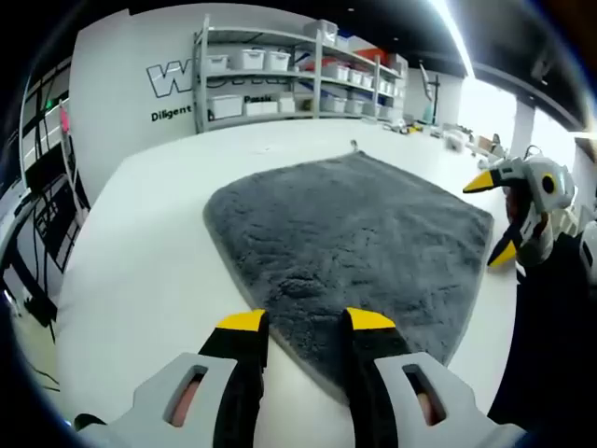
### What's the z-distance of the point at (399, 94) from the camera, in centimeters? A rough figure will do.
Roughly 375 centimeters from the viewpoint.

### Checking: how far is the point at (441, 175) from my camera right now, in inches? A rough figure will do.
Somewhere near 17 inches.

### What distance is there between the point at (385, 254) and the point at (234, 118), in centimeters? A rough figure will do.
I'd say 234 centimeters.

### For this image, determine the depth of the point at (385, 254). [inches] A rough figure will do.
Maybe 7 inches.

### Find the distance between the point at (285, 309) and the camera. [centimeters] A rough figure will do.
13 centimeters or so.

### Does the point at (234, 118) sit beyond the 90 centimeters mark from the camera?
yes

